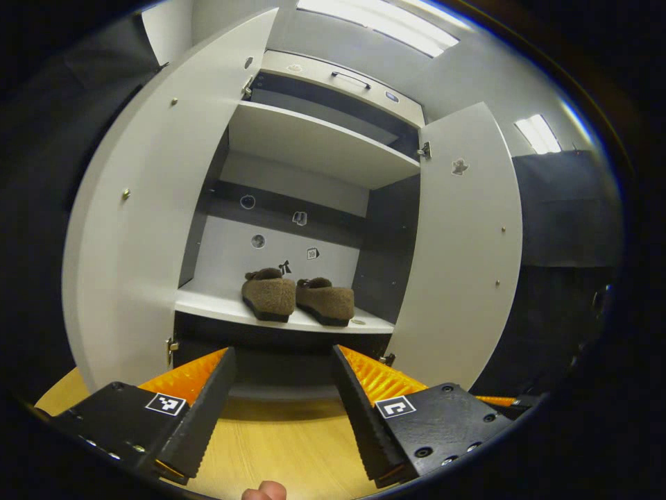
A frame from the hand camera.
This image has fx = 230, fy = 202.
- What's farther from the viewpoint: the point at (381, 326) or the point at (383, 281)?
- the point at (383, 281)
- I'm checking: the point at (381, 236) further than 1.1 meters from the camera?
- no
- closest to cam between the point at (289, 269) and the point at (201, 218)?
- the point at (201, 218)
- depth check: the point at (411, 234) vs the point at (374, 331), which is farther
- the point at (411, 234)
- How far is the point at (381, 326) located from the point at (381, 236)?
- 0.271 meters
- The point at (374, 331) is how far from the point at (383, 281)?
- 0.168 meters
